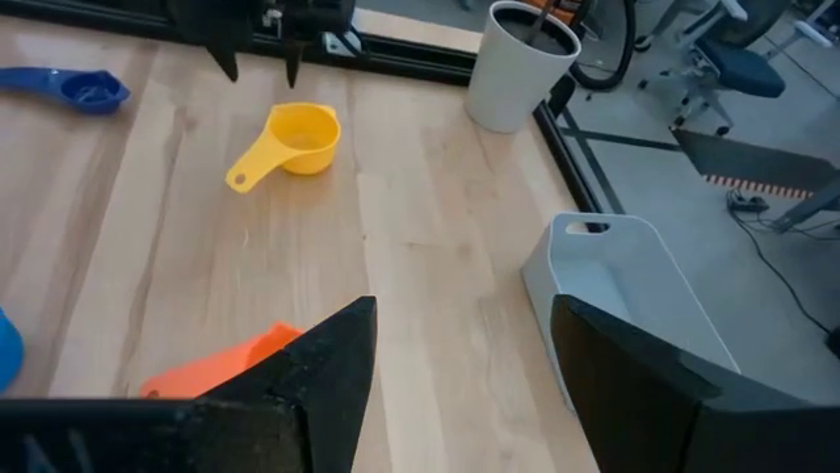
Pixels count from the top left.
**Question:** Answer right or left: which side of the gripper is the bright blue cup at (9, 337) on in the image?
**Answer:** Left.

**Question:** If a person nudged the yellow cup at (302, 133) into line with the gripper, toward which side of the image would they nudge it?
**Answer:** Right.

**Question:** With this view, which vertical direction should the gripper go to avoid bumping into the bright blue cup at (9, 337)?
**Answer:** Up.

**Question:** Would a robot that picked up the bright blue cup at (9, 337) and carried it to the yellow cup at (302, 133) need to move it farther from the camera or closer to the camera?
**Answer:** Farther.

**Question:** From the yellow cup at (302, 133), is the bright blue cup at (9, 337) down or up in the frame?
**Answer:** Down.

